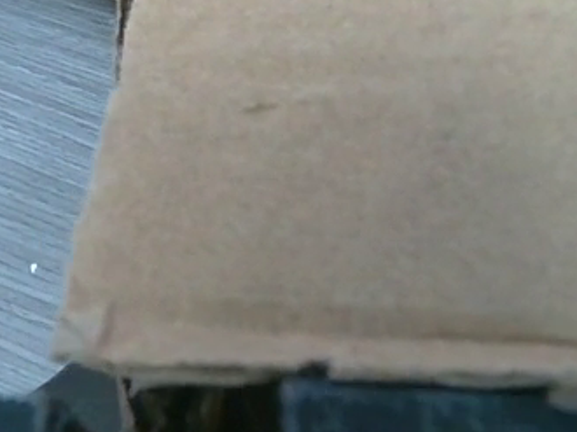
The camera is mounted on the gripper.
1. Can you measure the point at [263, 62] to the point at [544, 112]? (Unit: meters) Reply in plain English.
In the real scene, the point at [263, 62] and the point at [544, 112] are separated by 0.027 m, point to point.
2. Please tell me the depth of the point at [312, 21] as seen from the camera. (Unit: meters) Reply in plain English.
The camera sees the point at [312, 21] at a depth of 0.069 m.
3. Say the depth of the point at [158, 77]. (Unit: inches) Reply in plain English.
From the lens, the point at [158, 77] is about 2.6 in away.
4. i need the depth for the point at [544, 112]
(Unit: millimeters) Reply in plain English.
The camera is separated from the point at [544, 112] by 68 mm.
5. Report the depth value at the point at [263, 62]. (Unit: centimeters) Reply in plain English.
Along the camera's viewing axis, the point at [263, 62] is 6.8 cm out.
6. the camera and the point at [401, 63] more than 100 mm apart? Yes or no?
no
